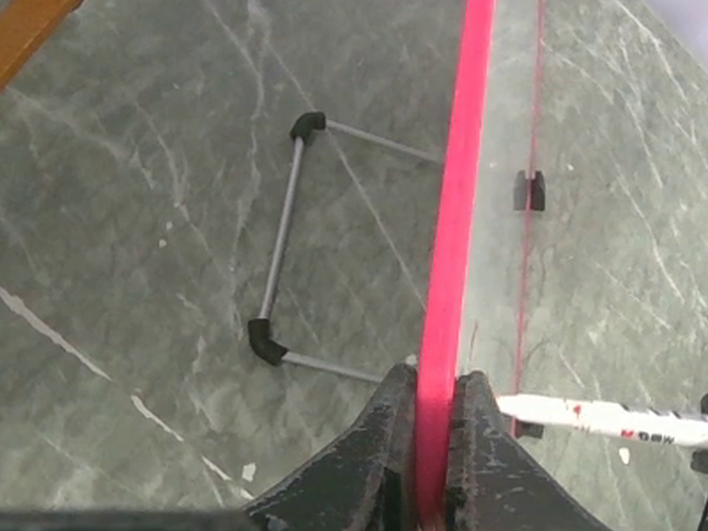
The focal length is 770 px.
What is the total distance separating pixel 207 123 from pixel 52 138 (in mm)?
79

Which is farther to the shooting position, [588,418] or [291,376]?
[291,376]

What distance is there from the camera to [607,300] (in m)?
0.522

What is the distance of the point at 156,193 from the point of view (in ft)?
1.345

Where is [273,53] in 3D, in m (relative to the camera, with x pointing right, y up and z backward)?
(-0.046, 0.128, -0.481)

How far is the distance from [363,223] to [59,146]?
0.163 meters

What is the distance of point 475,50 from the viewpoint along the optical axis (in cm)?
16.1

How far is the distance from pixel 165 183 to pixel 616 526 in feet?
1.073

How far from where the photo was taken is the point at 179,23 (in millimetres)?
460

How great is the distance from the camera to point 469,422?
0.359ft

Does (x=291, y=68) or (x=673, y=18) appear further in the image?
(x=673, y=18)

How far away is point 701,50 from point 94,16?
60.8cm

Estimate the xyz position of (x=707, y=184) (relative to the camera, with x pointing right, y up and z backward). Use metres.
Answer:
(0.311, 0.072, -0.635)

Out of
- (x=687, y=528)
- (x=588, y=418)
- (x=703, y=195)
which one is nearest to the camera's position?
(x=588, y=418)

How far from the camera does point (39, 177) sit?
38.9 cm

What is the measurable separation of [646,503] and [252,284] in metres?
0.282

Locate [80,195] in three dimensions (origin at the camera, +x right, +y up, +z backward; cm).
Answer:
(-12.9, 3.3, -39.4)

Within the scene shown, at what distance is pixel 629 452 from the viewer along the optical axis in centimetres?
47.3

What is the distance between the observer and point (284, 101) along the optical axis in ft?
1.538

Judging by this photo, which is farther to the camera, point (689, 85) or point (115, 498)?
point (689, 85)

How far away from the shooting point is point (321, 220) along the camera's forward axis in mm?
445

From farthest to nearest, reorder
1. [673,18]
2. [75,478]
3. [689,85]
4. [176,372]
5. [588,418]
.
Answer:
[673,18] > [689,85] > [176,372] > [75,478] > [588,418]

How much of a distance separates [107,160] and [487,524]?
367 mm
